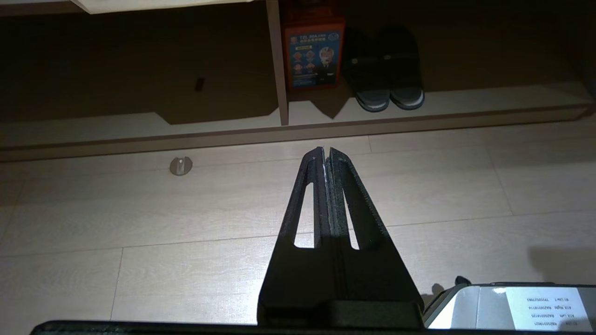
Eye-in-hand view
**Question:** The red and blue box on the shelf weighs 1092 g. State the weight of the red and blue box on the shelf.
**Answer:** The red and blue box weighs 1092 g.

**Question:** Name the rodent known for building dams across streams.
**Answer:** The beaver

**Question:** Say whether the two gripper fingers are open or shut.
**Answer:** Shut, or very nearly

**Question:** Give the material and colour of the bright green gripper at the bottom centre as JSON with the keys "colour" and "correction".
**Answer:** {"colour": "black", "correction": "The gripper is black, not bright green; its material can't be told for certain."}

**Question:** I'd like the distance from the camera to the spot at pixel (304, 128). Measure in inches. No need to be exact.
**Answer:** About 30 in from the camera.

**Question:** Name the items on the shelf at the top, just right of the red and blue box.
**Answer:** A pair of dark slippers

